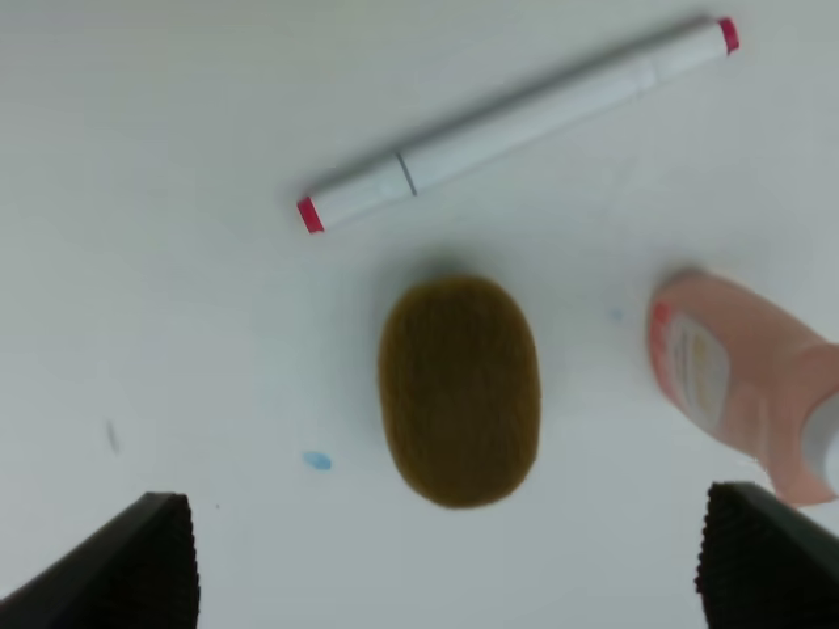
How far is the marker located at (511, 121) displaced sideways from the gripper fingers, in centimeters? right 2.5 centimeters
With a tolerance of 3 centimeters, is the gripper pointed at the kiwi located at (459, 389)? no
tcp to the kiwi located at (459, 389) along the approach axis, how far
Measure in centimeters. 11.7 centimeters
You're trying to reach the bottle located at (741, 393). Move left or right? right
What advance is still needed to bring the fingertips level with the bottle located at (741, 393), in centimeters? 10.1 centimeters
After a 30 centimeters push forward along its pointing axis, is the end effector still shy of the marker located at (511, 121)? no
